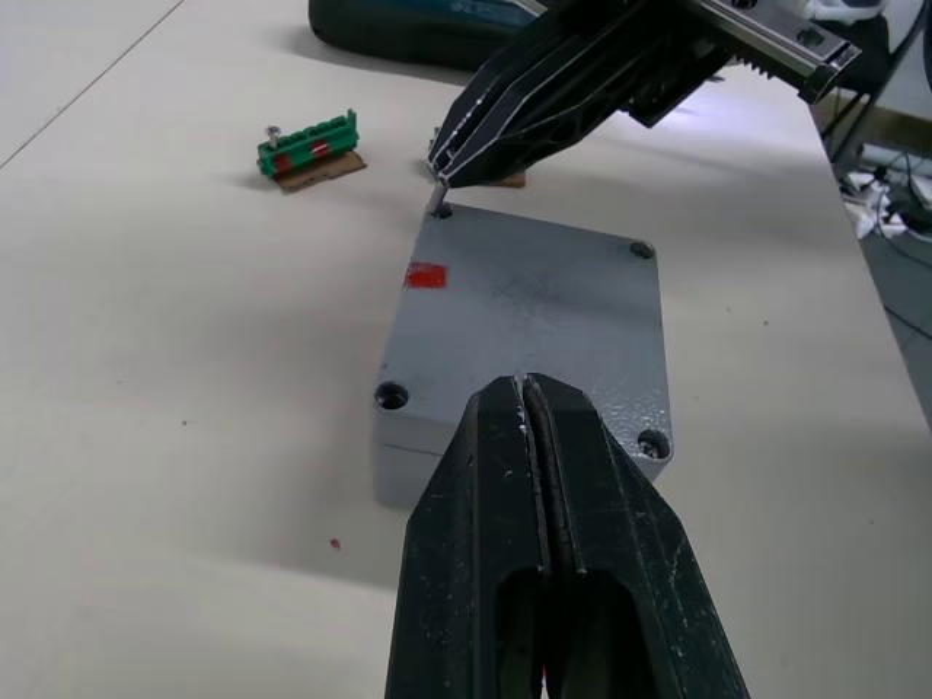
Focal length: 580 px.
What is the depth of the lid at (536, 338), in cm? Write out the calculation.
Actual span ≈ 6.8 cm
Endpoints: (393, 323), (662, 352)
Span in pixels = sqrt((662 - 393)^2 + (352 - 323)^2) = 271 px
Distance from the camera = focal length * actual span / span in pixels = 580 * 6.8 / 271 = 14.6 cm
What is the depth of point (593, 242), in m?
0.17
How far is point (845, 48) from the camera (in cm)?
14.5
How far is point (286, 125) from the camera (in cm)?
26.1
